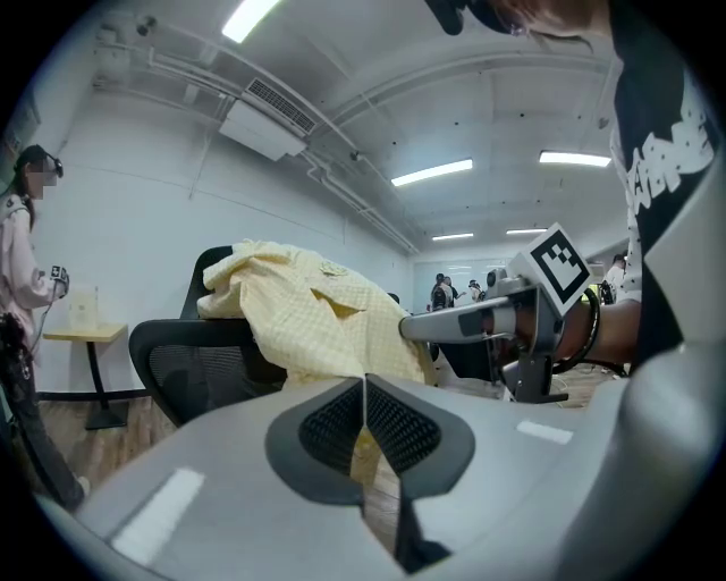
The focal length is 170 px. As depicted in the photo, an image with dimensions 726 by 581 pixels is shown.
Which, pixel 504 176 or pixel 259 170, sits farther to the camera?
pixel 504 176

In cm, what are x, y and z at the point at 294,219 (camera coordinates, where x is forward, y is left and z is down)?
(246.4, 106.0, -111.0)

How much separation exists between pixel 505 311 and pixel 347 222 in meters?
3.783

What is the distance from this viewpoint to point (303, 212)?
260.8 centimetres

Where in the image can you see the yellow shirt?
(323, 323)

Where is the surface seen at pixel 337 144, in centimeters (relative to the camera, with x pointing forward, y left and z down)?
(231.4, 41.0, -241.1)

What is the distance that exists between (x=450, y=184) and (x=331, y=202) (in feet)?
9.356

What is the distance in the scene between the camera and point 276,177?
6.968 ft

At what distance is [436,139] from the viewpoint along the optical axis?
2.211 m

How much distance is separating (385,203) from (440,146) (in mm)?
2185

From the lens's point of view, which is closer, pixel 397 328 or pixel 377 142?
pixel 397 328

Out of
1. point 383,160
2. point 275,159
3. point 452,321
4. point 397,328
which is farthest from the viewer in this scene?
point 383,160

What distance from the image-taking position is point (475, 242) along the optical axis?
5.036m

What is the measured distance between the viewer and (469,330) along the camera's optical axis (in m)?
0.135

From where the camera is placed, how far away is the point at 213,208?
1.485 meters

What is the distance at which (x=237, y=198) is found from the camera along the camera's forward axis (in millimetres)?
1708

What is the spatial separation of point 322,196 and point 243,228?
1678 mm

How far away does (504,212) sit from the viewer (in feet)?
13.955
